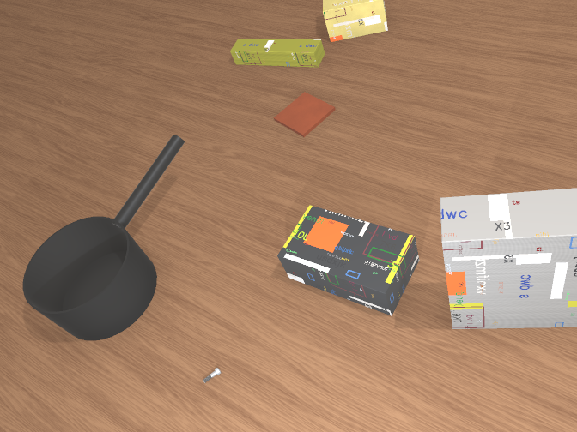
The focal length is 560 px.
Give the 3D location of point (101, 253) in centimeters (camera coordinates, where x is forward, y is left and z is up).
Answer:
(97.3, 31.4, -6.3)

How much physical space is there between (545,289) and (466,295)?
87mm

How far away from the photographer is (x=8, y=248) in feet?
3.492

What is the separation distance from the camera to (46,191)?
44.64 inches

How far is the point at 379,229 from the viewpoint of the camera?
2.547 ft

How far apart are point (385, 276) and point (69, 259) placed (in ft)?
1.738

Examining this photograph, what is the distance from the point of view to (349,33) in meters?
1.154

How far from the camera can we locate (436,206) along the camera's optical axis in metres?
0.850

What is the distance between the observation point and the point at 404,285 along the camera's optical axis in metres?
0.774

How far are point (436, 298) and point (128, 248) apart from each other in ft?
1.476

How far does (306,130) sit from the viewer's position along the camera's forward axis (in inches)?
40.25

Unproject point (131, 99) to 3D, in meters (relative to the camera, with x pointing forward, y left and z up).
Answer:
(1.248, 0.339, 0.255)

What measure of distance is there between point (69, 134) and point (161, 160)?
0.423 metres

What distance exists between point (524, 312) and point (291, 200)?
0.416 metres

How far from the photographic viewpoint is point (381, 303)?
0.743 metres

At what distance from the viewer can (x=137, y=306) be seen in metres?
0.871

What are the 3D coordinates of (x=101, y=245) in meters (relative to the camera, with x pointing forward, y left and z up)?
(0.960, 0.310, -0.049)
